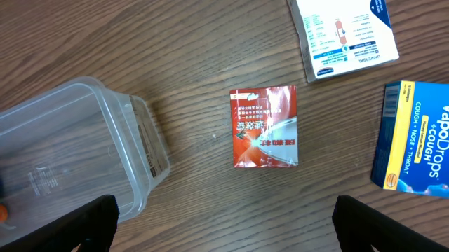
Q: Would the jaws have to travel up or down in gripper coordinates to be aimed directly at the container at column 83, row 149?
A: down
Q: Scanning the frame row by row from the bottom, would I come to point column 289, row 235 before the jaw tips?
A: yes
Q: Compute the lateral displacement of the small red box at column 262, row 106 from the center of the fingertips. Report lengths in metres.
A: right 0.042 m
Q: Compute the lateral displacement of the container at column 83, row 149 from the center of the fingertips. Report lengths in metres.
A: left 0.194 m
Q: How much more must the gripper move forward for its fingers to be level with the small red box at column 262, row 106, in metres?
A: 0.158 m
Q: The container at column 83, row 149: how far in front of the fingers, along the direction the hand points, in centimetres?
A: 19.8 cm
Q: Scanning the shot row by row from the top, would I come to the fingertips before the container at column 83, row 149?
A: no
